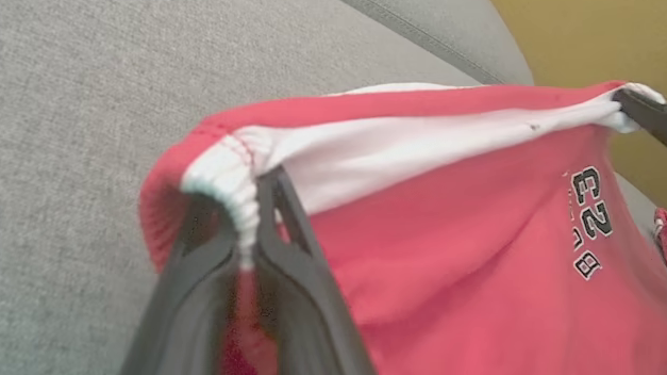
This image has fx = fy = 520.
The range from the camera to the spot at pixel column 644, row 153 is 74.7 centimetres.
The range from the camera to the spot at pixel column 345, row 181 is 12.1 centimetres.
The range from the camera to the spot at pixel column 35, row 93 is 13.6 centimetres.
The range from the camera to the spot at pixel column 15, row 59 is 13.7 centimetres.
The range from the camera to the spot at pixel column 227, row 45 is 21.3 centimetres.
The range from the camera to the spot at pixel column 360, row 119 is 12.2 centimetres.
